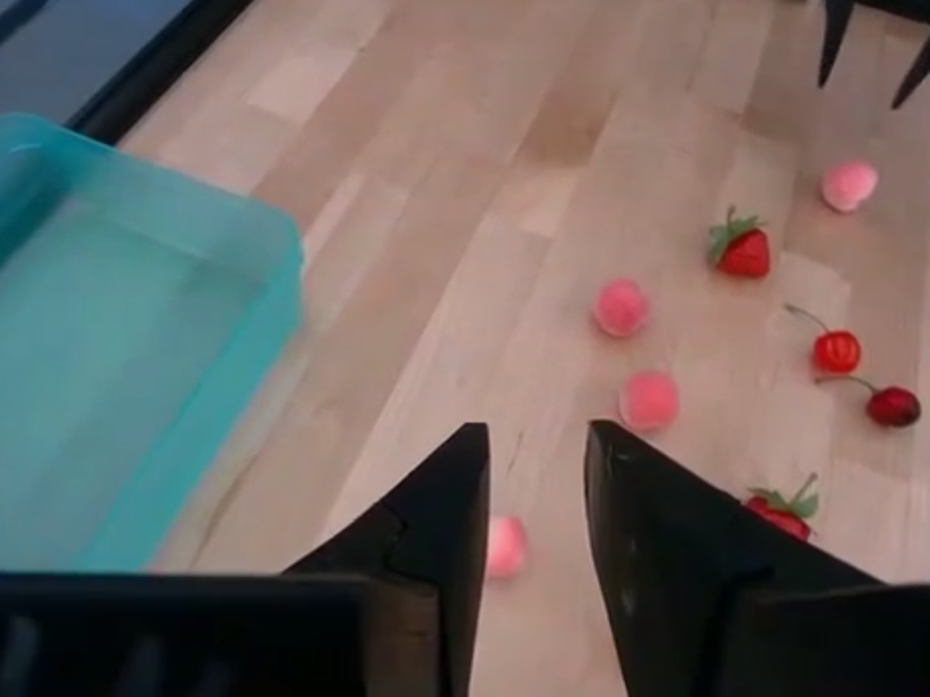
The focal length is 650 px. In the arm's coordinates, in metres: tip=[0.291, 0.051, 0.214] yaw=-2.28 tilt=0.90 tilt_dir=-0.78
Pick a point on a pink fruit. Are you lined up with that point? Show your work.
Pink fruit: at (620, 309)
Going straight down, the gripper lands at: (455, 634)
Gap right in the picture ≈ 0.089 m
Gap up in the picture ≈ 0.167 m
Picture right, in the arm's axes = (cos(yaw), sin(yaw)) = (cos(-2.28), sin(-2.28)) = (-0.651, -0.759)
Picture up, in the arm's axes = (-sin(yaw), cos(yaw)) = (0.759, -0.651)
Move = gap right * picture right + gap up * picture up = 0.089 * (-0.651, -0.759) + 0.167 * (0.759, -0.651) = (0.069, -0.176) m
Target = tip + move = (0.291, 0.051) + (0.069, -0.176) = (0.360, -0.125) m
Length of the move = sqrt(0.069^2 + (-0.176)^2) = 0.189 m
Lined up (within 0.02 m)? 0.189 >= 0.02, so no
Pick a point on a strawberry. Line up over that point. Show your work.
Strawberry: at (740, 243)
Going straight down, the gripper lands at: (455, 634)
Gap right in the picture ≈ 0.168 m
Gap up in the picture ≈ 0.216 m
Picture right, in the arm's axes = (cos(yaw), sin(yaw)) = (cos(-2.28), sin(-2.28)) = (-0.651, -0.759)
Picture up, in the arm's axes = (-sin(yaw), cos(yaw)) = (0.759, -0.651)
Move = gap right * picture right + gap up * picture up = 0.168 * (-0.651, -0.759) + 0.216 * (0.759, -0.651) = (0.055, -0.268) m
Target = tip + move = (0.291, 0.051) + (0.055, -0.268) = (0.346, -0.217) m
Length of the move = sqrt(0.055^2 + (-0.268)^2) = 0.274 m
Lined up before the move (within 0.02 m)? 0.274 >= 0.02, so no
